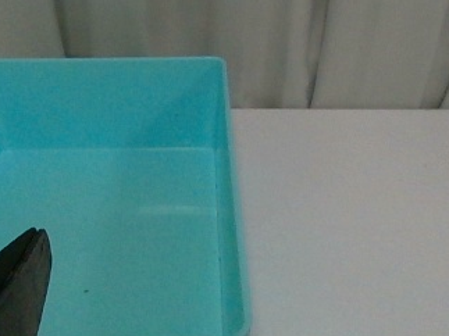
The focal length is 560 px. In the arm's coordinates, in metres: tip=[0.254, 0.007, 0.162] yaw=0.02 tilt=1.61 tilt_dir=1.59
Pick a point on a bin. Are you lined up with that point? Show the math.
Bin: at (104, 235)
Spot straight below the gripper: below the image
Gap right in the image: about -0.094 m
Gap up in the image: about 0.282 m
Image right, in the arm's axes = (cos(yaw), sin(yaw)) = (cos(0.02), sin(0.02)) = (1.000, 0.020)
Image up, in the arm's axes = (-sin(yaw), cos(yaw)) = (-0.020, 1.000)
Move = gap right * image right + gap up * image up = -0.094 * (1.000, 0.020) + 0.282 * (-0.020, 1.000) = (-0.100, 0.280) m
Goal = tip + move = (0.254, 0.007) + (-0.100, 0.280) = (0.154, 0.287) m
Length of the move = sqrt((-0.100)^2 + 0.280^2) = 0.297 m
Lined up (within 0.02 m)? 0.297 >= 0.02, so no
